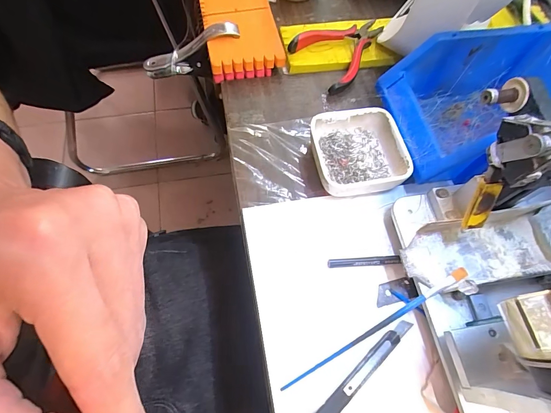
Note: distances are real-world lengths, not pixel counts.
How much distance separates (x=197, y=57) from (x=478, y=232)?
0.345 metres

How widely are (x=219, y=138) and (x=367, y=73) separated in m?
0.798

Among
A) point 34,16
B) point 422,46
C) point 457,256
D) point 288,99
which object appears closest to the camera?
point 457,256

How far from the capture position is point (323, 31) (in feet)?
1.218

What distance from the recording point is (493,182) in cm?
21.3

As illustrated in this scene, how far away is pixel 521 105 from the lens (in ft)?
0.625

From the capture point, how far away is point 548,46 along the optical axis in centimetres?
30.6

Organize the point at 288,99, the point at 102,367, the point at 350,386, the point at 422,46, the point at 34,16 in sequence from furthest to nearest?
the point at 34,16
the point at 288,99
the point at 422,46
the point at 350,386
the point at 102,367

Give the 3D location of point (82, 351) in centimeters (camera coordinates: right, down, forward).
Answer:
(-5.4, 4.1, 9.1)

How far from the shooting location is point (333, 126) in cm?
31.9

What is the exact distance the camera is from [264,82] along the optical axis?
0.365 meters

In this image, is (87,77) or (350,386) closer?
(350,386)

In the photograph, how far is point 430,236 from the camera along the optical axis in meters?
0.267

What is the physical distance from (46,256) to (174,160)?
109.8 centimetres

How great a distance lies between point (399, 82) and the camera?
31.2cm

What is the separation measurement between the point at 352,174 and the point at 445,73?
13.7 cm

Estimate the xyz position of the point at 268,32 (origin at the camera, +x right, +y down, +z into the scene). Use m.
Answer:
(-0.009, -0.205, 0.382)

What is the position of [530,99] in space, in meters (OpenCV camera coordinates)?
(0.145, -0.061, 0.185)

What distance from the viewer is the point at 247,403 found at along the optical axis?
13.18 inches

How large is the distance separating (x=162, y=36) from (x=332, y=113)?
55.9 centimetres

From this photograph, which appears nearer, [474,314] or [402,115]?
[474,314]

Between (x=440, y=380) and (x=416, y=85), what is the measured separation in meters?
0.263
